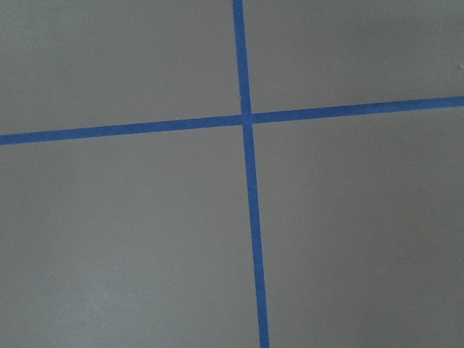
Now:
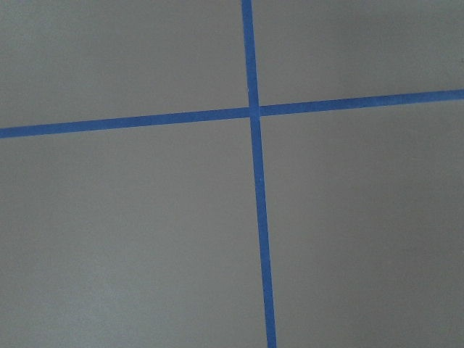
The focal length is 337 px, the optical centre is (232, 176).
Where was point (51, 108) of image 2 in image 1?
[46, 115]
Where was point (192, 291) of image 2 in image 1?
[185, 296]
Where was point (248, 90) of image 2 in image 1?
[240, 97]
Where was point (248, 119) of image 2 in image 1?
[240, 126]
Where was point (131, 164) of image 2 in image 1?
[125, 170]
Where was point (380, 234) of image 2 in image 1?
[374, 242]
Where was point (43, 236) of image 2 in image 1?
[40, 241]
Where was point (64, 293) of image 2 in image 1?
[61, 296]
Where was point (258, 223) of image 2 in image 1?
[251, 230]
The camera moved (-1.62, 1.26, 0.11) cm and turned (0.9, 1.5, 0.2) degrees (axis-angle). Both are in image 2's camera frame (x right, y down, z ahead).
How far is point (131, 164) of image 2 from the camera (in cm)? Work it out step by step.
Match in image 1: (125, 170)
Lens distortion: small
Corrected for the turn = (125, 170) rotated by (-0.9, -1.5, -0.2) degrees = (115, 176)
Shift in x = 115 − 131 = -16 px
Pixels from centre = 115 − 232 = -117 px
Depth = (focal length × move right − pixels from centre × move ahead) ÷ shift = (337 × (-1.62) − (-117) × 0.11) ÷ (-16) = (-545.94 − (-12.87)) ÷ (-16) = -533.07 ÷ (-16) = 33.3 cm
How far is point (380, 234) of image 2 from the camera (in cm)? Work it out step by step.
Match in image 1: (374, 242)
Lens distortion: small
Corrected for the turn = (374, 242) rotated by (-0.9, -1.5, -0.2) degrees = (364, 246)
Shift in x = 364 − 380 = -16 px
Pixels from centre = 364 − 232 = 132 px
Depth = (focal length × move right − pixels from centre × move ahead) ÷ shift = (337 × (-1.62) − 132 × 0.11) ÷ (-16) = (-545.94 − 14.52) ÷ (-16) = -560.46 ÷ (-16) = 35.0 cm
